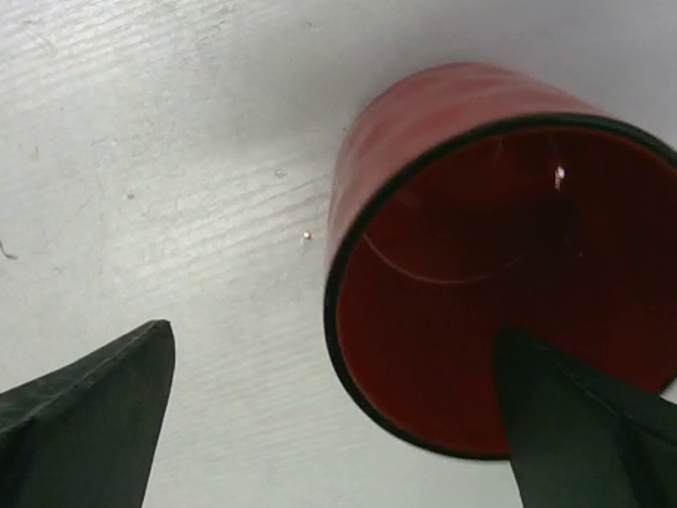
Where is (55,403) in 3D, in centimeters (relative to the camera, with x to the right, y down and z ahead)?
(-4.3, 2.3, 8.9)

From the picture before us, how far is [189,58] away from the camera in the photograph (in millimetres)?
185

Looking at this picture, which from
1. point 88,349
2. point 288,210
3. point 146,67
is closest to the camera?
point 146,67

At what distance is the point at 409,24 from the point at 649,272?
0.330 ft

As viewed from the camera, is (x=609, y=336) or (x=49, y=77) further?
(x=49, y=77)

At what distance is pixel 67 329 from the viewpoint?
23.0 cm

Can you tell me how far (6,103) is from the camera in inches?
7.48

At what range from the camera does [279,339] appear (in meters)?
0.233

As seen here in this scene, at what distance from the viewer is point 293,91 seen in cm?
19.0

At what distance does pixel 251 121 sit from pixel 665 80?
0.137m

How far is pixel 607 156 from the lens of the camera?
162 millimetres

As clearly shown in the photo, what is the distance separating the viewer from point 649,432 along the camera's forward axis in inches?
3.05

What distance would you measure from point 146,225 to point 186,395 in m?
0.079

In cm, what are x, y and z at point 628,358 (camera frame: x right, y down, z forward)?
(7.5, 2.7, 14.8)

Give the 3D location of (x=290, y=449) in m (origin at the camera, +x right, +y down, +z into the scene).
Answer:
(-0.021, 0.088, 0.261)

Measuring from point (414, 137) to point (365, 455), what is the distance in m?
0.184

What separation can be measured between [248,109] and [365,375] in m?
0.097

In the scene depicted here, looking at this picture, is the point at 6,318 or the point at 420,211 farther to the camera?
the point at 6,318

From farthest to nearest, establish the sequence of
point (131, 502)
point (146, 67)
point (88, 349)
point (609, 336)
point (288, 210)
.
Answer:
1. point (88, 349)
2. point (288, 210)
3. point (146, 67)
4. point (609, 336)
5. point (131, 502)

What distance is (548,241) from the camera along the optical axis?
0.202 m

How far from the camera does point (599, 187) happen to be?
0.174m

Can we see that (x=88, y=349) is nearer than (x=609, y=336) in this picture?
No

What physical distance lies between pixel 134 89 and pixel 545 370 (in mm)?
150
